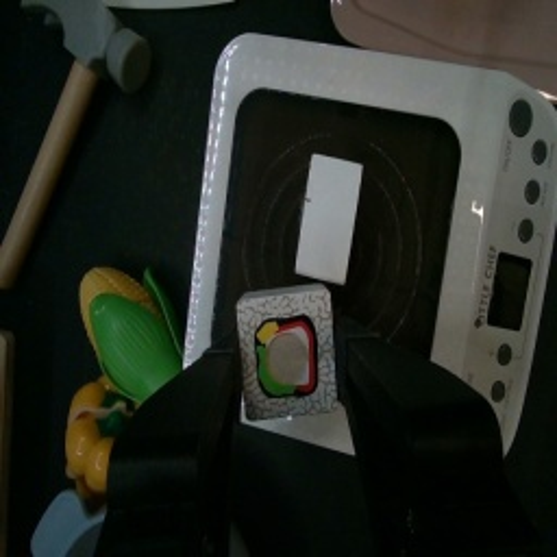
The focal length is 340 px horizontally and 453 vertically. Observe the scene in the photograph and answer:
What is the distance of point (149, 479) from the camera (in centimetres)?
6.9

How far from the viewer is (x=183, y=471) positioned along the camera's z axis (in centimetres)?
6.9

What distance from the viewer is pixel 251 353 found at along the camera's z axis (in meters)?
0.124

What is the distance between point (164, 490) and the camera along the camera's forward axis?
0.069 meters

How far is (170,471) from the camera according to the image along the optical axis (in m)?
0.069
